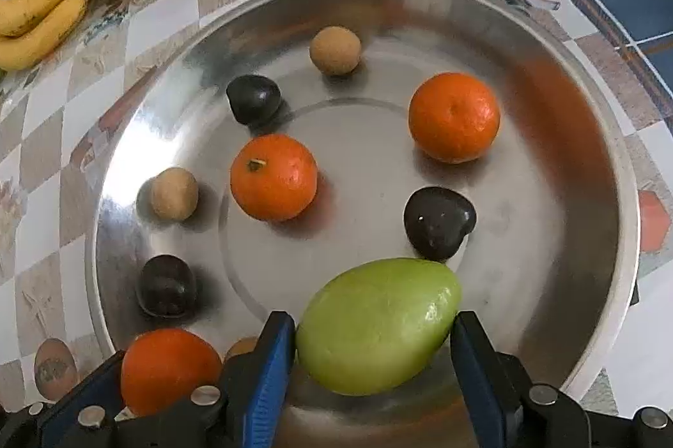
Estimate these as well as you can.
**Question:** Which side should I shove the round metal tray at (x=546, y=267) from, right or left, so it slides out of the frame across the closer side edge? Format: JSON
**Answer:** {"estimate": "left"}

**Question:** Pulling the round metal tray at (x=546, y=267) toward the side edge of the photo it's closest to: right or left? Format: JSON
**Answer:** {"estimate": "right"}

